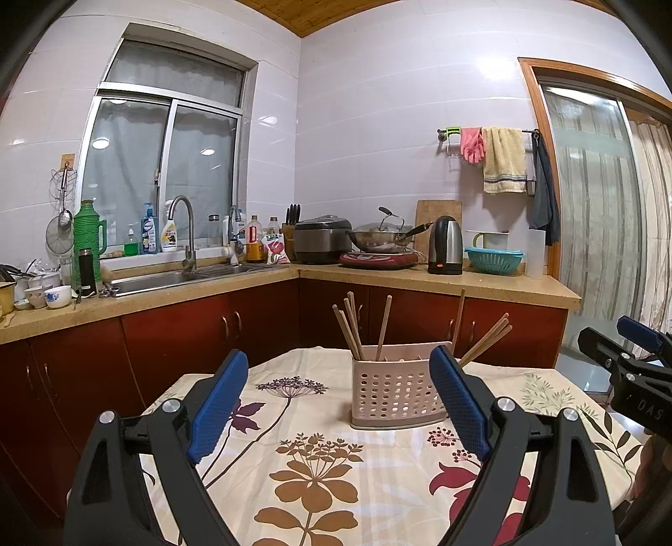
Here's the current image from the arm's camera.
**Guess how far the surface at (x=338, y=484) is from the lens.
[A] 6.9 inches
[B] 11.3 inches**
B

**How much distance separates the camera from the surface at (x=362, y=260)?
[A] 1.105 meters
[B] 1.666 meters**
A

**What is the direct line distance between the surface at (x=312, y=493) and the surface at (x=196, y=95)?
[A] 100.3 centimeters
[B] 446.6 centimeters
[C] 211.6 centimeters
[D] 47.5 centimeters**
C

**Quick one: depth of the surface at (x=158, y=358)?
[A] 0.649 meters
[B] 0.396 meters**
A

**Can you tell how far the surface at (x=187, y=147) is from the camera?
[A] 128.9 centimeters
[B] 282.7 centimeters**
A

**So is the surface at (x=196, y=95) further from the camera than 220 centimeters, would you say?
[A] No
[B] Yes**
A

